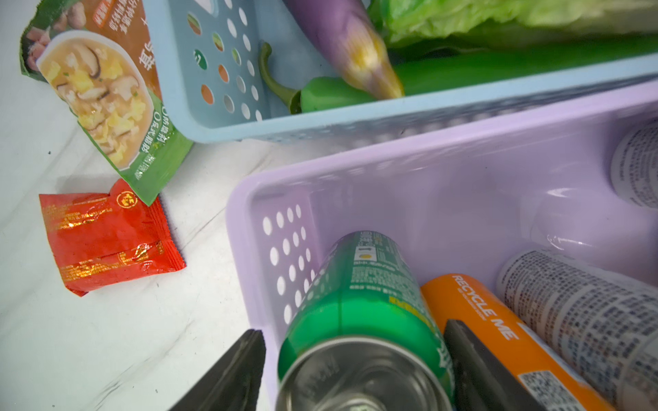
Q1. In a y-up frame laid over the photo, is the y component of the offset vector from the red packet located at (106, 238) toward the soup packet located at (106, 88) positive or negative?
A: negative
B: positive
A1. B

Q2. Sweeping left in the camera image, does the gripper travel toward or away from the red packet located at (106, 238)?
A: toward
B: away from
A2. A

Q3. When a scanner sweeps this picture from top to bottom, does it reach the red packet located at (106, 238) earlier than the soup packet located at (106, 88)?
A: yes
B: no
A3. B

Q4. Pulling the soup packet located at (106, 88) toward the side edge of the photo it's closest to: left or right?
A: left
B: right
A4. A

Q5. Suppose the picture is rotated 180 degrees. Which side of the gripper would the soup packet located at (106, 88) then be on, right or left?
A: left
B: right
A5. B

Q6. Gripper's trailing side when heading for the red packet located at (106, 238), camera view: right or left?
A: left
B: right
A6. B

